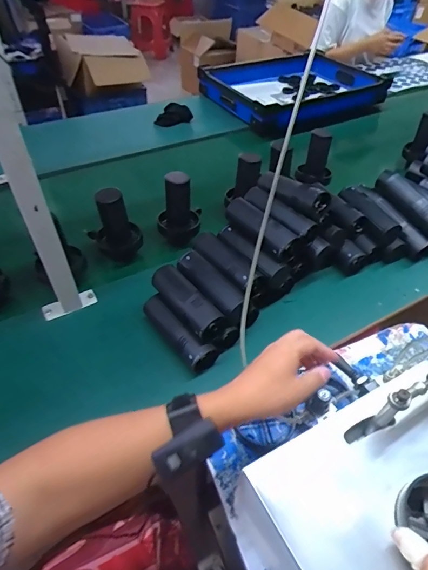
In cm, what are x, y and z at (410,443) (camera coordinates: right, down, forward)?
(23.2, 18.6, 44.8)

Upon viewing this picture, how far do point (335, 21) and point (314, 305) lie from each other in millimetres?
1590

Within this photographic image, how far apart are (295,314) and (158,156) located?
2.312 feet

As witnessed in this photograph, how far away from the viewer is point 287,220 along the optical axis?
74.9 cm

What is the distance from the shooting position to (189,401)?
418 mm

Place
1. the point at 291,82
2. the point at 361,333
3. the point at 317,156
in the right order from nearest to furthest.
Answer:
the point at 361,333
the point at 317,156
the point at 291,82

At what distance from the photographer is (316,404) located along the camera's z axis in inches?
20.08

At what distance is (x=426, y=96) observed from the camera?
1734mm

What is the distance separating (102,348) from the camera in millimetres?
807

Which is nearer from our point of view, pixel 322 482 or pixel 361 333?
pixel 322 482

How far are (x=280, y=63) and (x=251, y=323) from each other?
1652 millimetres

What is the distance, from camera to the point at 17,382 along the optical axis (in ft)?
2.545

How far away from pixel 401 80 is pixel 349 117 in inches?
16.67

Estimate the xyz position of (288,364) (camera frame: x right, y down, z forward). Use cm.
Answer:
(8.7, 9.2, 44.2)

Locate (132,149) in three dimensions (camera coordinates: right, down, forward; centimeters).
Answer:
(-27.1, -45.2, 126.9)

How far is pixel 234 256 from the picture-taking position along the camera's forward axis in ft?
2.396

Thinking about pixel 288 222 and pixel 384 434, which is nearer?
pixel 384 434

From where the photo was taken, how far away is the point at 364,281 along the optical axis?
871mm

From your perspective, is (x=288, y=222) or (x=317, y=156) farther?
(x=317, y=156)

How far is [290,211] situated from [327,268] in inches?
7.49

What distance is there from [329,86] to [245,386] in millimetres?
1663

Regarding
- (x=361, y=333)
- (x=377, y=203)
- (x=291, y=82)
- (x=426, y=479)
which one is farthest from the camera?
(x=291, y=82)

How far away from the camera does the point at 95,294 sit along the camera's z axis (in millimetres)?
788
